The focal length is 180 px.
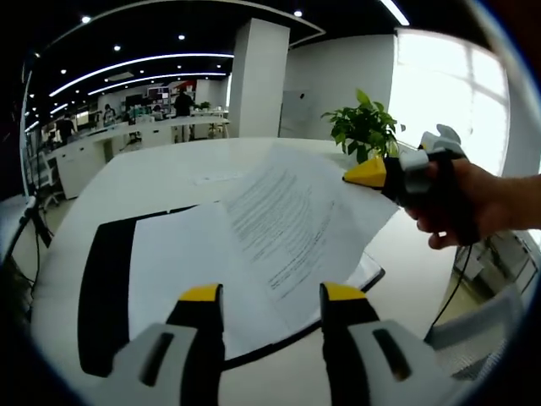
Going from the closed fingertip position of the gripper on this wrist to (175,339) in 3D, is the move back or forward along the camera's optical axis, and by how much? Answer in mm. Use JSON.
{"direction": "back", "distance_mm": 70}

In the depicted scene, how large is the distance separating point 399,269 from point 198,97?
7.615 m

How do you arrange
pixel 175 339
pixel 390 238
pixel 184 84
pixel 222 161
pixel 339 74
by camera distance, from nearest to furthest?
pixel 175 339, pixel 390 238, pixel 222 161, pixel 339 74, pixel 184 84

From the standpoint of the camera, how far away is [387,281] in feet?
0.754

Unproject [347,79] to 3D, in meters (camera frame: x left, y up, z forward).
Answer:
(-1.201, 1.950, 2.137)

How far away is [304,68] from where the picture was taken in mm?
2785

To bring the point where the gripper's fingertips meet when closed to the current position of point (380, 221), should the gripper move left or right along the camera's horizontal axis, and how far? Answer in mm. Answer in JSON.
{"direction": "right", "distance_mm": 102}

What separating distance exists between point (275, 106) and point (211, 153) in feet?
8.042

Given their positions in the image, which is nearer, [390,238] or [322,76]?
[390,238]

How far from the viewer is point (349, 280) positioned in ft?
0.714

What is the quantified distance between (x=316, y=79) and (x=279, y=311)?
138.72 inches

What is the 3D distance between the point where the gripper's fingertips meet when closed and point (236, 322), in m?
0.100

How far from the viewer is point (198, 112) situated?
13.793ft

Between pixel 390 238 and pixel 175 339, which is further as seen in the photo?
pixel 390 238

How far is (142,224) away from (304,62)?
3928 mm

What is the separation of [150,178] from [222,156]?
0.308 m

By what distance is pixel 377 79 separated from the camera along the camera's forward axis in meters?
1.741

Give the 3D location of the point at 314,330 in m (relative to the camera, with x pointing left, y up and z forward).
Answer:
(-0.051, -0.151, 0.167)

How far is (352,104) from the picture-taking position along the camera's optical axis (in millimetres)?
2208

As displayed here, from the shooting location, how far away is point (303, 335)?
0.162 meters

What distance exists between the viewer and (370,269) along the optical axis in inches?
9.24

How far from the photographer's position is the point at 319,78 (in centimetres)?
258.1

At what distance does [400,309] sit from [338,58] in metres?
3.402

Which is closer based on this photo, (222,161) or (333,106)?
(222,161)

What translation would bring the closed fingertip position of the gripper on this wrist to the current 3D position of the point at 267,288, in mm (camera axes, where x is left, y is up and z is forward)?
(9, -50, 93)

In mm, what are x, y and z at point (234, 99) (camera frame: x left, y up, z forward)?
(623, 1719, 2553)

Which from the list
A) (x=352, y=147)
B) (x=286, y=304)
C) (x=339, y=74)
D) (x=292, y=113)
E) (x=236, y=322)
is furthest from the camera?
(x=292, y=113)
